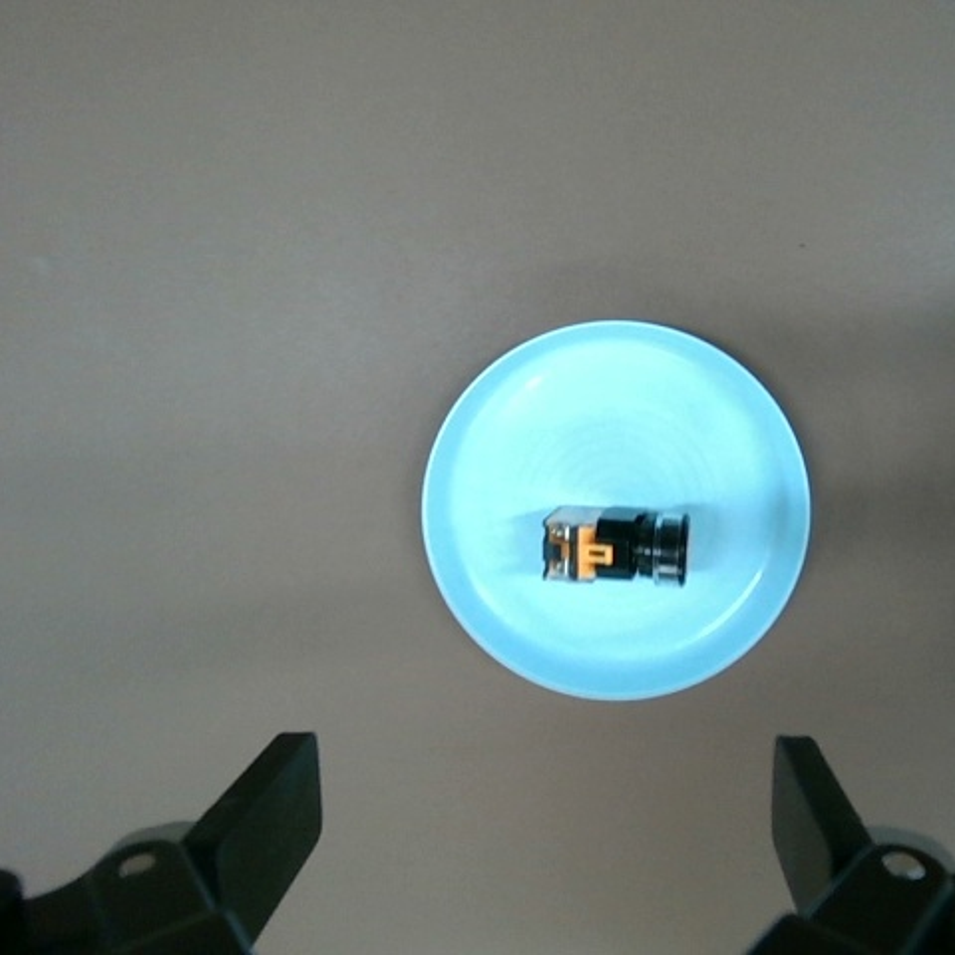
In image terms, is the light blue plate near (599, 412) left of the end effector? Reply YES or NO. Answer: NO
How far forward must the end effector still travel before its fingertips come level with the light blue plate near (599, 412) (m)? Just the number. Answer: 0.220
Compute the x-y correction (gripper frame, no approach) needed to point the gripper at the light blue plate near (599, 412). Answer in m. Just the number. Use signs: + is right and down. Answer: [0.012, -0.079]
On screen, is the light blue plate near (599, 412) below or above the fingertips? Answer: above
